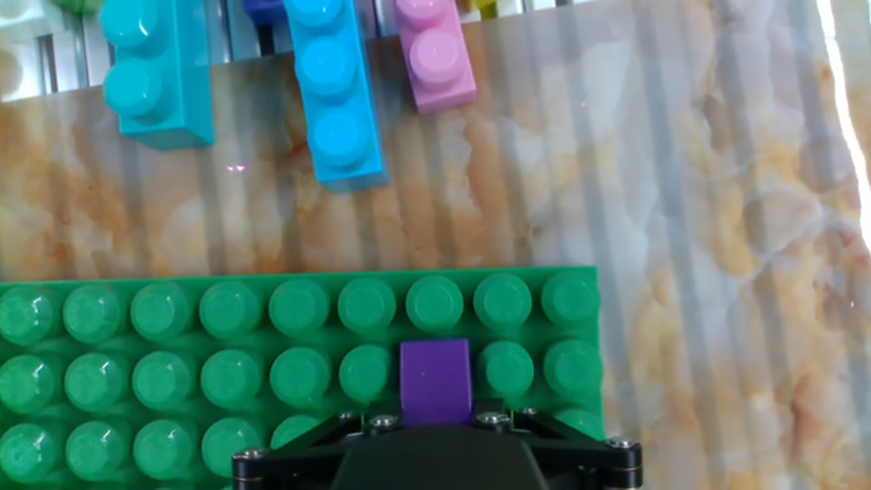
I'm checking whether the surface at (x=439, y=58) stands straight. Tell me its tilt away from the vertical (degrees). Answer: 88
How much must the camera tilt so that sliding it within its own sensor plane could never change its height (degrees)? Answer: 4
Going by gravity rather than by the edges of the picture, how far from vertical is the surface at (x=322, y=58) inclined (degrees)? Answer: 85
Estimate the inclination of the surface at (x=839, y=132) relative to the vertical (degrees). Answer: 90
